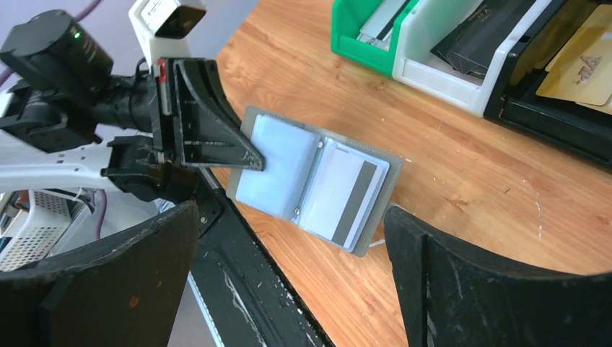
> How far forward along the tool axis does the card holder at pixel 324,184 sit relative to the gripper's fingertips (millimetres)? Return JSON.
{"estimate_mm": 97}
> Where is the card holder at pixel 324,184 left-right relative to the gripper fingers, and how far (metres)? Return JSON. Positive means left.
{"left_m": -0.026}
